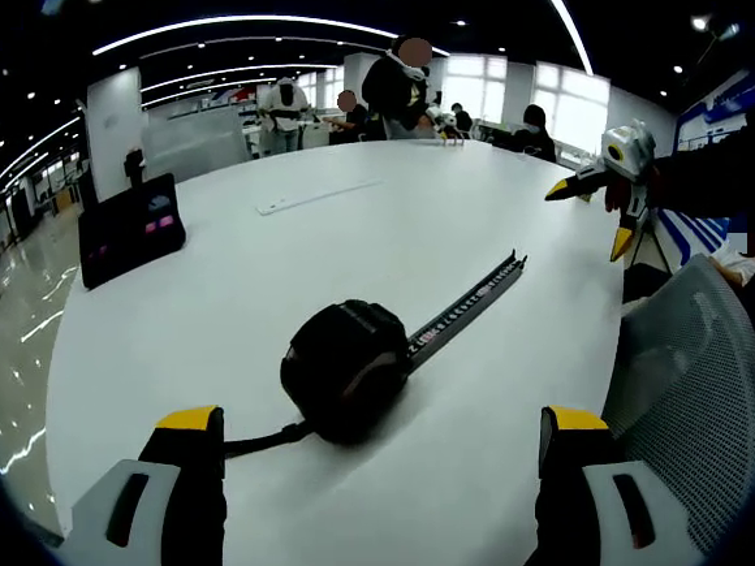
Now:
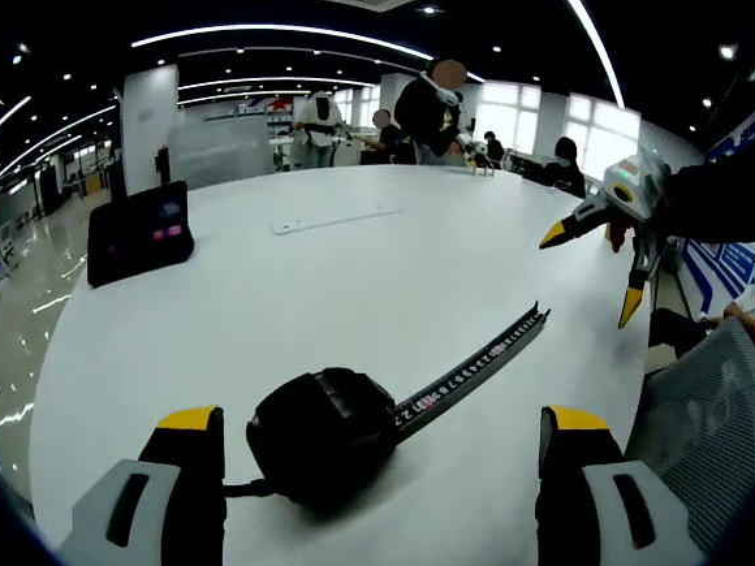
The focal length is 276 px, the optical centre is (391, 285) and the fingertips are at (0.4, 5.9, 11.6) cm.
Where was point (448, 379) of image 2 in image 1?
[443, 316]
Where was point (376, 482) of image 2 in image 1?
[394, 410]
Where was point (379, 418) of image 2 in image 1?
[396, 337]
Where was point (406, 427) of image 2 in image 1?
[414, 358]
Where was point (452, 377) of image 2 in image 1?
[446, 315]
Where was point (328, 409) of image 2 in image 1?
[356, 328]
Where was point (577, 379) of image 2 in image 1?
[558, 314]
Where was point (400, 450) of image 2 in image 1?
[411, 380]
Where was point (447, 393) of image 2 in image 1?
[444, 328]
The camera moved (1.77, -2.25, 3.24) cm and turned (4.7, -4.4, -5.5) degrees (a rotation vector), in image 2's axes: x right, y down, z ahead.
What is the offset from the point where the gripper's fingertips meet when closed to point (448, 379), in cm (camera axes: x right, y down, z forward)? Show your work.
Same point in image 1: (443, 316)
Lens distortion: too large to triangulate
Depth by eye ≈ 22.6 cm
Right of the camera ≈ 4.9 cm
Down from the camera ≈ 8.2 cm
Offset = (right, down, depth) - fingertips = (4.9, 8.2, 22.6) - (0.4, 5.9, 11.6) = (4.5, 2.3, 11.0) cm
Between the fingers? no
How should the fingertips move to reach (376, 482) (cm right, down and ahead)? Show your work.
Same point in image 1: (394, 410)
Lens distortion: too large to triangulate
Depth by eye ≈ 15.3 cm
Right of the camera ≈ -1.0 cm
Down from the camera ≈ 13.4 cm
Offset = (right, down, depth) - fingertips = (-1.0, 13.4, 15.3) - (0.4, 5.9, 11.6) = (-1.4, 7.5, 3.7) cm
Between the fingers? no
